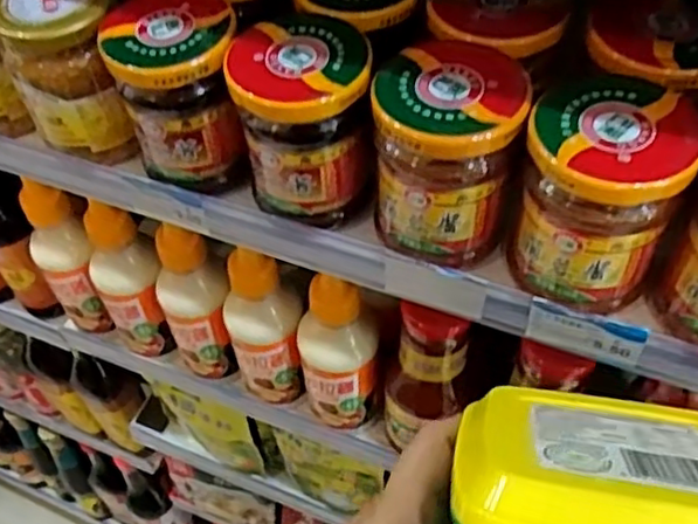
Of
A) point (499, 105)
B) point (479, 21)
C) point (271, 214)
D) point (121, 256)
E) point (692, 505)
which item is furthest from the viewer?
point (121, 256)

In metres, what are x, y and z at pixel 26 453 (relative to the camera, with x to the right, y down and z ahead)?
(-0.486, 0.288, 1.101)

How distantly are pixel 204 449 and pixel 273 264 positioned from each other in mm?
354

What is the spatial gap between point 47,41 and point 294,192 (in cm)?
14.5

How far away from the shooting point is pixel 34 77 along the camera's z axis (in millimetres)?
371

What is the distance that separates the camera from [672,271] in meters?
0.326

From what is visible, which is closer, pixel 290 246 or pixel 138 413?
pixel 290 246

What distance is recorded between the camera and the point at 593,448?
22.3 centimetres

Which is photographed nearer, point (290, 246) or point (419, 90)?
point (419, 90)

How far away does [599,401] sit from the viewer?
0.264m

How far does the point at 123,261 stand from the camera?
515 millimetres

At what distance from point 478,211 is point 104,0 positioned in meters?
0.210

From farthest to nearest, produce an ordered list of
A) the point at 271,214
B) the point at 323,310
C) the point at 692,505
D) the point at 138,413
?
the point at 138,413, the point at 323,310, the point at 271,214, the point at 692,505

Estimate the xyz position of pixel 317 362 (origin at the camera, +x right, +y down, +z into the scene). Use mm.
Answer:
(-21, 66, 490)

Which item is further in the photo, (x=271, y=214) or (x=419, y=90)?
(x=271, y=214)

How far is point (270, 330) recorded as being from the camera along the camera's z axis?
49.4cm

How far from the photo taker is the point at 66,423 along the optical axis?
3.039 ft

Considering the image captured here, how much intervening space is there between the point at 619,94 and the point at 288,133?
0.142 m

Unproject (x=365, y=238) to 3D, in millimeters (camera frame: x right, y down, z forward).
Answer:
(8, -12, 380)

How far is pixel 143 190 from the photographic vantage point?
0.399m

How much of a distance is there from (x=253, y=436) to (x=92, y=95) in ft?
1.266

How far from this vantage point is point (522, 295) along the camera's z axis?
34.6 cm

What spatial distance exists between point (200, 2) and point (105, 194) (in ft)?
0.424
